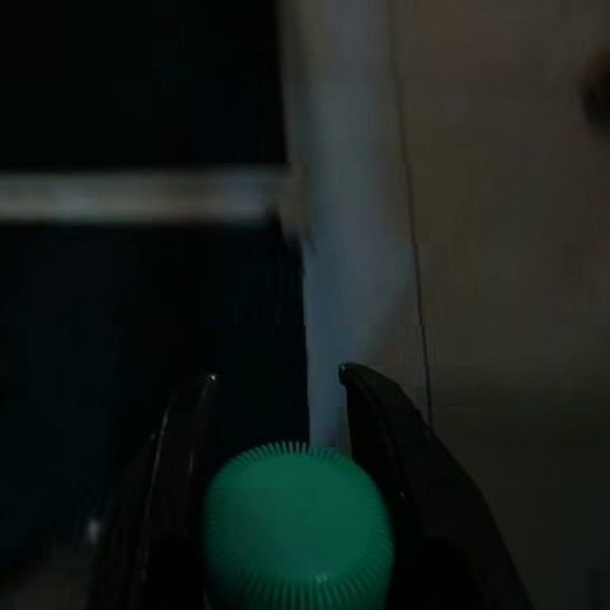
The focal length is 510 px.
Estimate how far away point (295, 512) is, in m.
0.068
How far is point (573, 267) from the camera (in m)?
0.809
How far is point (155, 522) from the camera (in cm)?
6.7
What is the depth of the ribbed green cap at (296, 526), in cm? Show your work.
Physical size ≈ 2.6 cm
Opposite edges: (203, 526), (390, 526)
Size in pixels = 390 - 203 = 187 px
Depth = focal length × physical size / size in pixels = 510 × 2.6 / 187 = 7.1 cm
